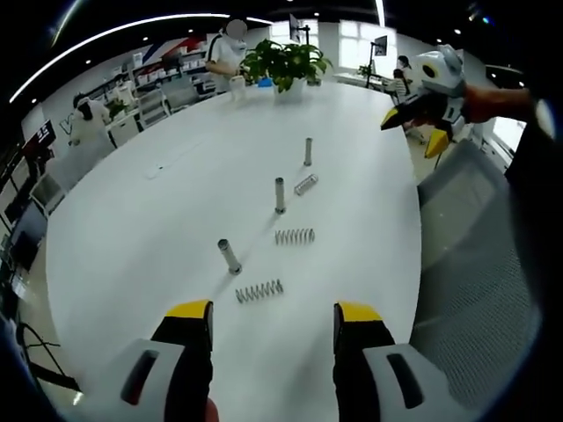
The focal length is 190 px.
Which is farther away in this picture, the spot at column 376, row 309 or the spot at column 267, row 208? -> The spot at column 267, row 208
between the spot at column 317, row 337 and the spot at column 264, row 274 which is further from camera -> The spot at column 264, row 274
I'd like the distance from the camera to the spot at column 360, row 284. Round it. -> 20 cm
